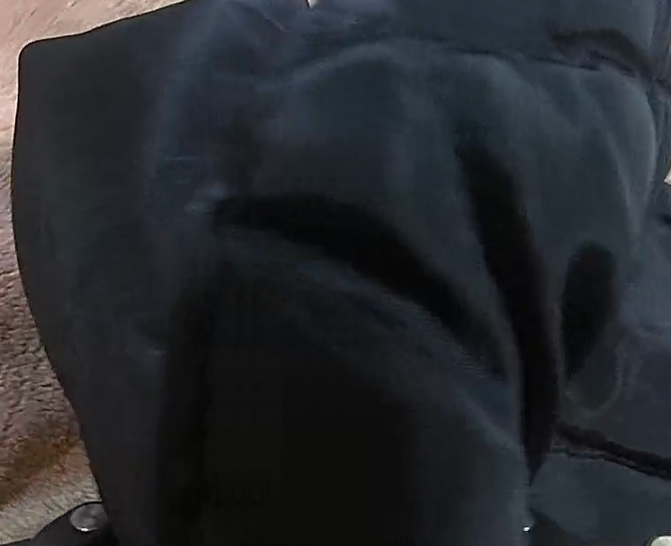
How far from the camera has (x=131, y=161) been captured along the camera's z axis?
0.09 m

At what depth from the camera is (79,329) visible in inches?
3.13

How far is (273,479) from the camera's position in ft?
0.21

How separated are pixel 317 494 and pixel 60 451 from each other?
0.11 metres

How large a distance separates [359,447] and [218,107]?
0.207 ft

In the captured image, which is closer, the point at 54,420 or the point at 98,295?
the point at 98,295

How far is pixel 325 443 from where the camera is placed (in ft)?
0.21

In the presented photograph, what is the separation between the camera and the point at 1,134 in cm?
13.9

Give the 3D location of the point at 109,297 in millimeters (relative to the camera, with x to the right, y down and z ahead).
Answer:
(-35, 4, 80)

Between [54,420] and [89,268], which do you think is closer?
[89,268]

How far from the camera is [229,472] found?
0.07 metres

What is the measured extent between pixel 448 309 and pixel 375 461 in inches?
0.89

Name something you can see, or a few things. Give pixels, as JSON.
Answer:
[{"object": "large black puffer jacket", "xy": [444, 148]}]

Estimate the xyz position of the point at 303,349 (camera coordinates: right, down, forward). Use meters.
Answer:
(-0.004, 0.009, 0.067)

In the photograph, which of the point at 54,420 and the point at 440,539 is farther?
the point at 54,420

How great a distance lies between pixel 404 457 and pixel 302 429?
0.043ft

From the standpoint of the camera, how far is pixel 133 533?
69 mm

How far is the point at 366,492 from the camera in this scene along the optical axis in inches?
2.42
